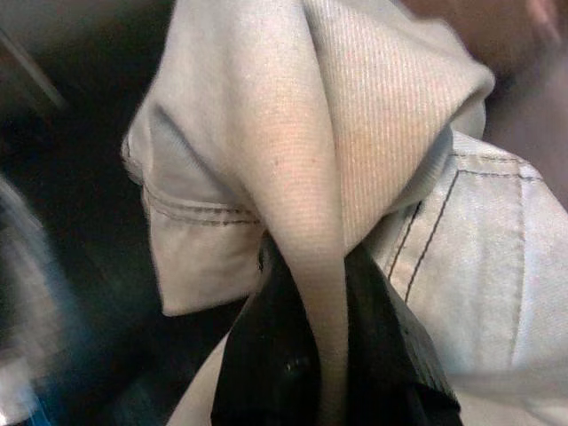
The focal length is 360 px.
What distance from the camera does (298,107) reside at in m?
0.064

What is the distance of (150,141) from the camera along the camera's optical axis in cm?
12.3

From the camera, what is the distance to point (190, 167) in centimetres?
11.2

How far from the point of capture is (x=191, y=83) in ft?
0.330

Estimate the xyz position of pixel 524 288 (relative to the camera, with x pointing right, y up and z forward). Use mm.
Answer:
(59, -19, 89)

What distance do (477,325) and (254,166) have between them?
0.069m

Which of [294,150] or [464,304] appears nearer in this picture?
[294,150]

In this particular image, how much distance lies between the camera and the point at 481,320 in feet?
0.293

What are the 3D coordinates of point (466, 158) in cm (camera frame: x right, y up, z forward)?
(5.0, 1.5, 9.9)

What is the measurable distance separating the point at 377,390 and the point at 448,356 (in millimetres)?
45

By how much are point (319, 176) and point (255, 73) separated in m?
0.024

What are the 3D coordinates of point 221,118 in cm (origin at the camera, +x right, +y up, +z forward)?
(-1.4, 2.0, 7.8)

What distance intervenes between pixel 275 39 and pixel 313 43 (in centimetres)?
1.0

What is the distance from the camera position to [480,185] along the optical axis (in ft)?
0.320

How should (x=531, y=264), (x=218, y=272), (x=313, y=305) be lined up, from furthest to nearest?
(x=218, y=272), (x=531, y=264), (x=313, y=305)

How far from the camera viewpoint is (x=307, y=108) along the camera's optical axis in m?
0.064

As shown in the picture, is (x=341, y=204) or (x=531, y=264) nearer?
(x=341, y=204)

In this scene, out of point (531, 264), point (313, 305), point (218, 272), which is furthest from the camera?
point (218, 272)

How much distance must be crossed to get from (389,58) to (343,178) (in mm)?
28

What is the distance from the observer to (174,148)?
0.375 feet

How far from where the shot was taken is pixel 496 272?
9.1cm

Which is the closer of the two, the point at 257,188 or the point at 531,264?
the point at 257,188
